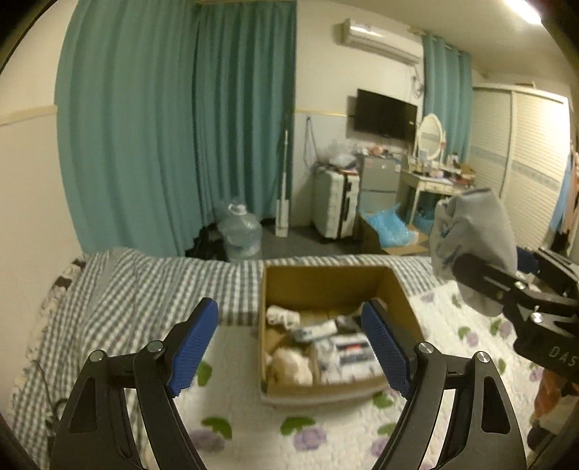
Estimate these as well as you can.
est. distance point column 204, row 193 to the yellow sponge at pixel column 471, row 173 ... can't see any yellow sponge
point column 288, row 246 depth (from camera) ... 1.95 m
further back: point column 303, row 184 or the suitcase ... point column 303, row 184
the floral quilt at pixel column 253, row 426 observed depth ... 0.23 m
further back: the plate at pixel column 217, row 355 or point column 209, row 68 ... plate not found
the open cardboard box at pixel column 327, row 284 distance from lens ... 0.37 m
